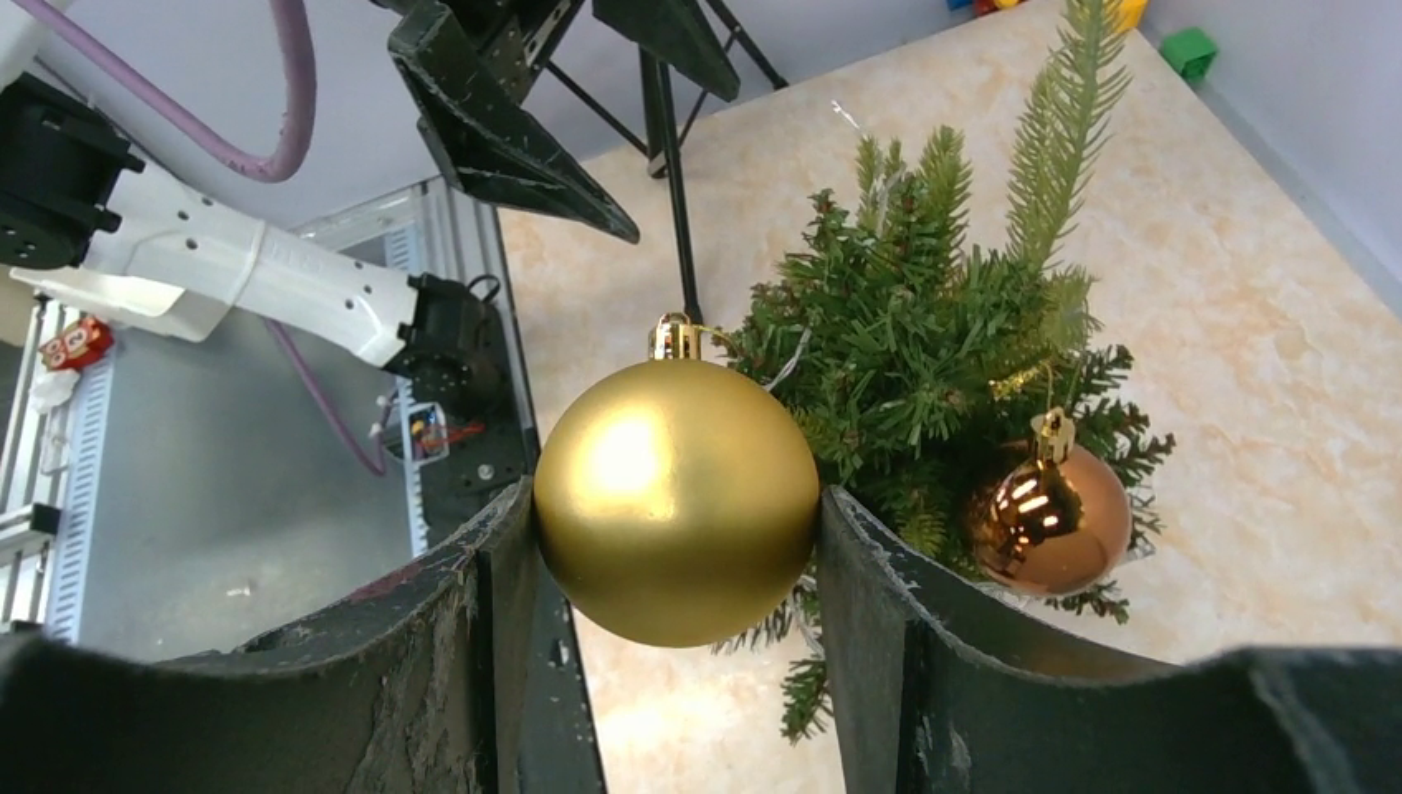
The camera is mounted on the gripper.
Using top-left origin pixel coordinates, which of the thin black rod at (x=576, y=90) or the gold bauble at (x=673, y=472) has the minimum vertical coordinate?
The thin black rod

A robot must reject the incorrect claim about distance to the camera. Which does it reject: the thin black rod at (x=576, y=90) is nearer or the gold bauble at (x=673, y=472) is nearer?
The thin black rod is nearer

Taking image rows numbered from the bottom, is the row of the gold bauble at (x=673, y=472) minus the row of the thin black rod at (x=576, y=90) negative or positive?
Negative

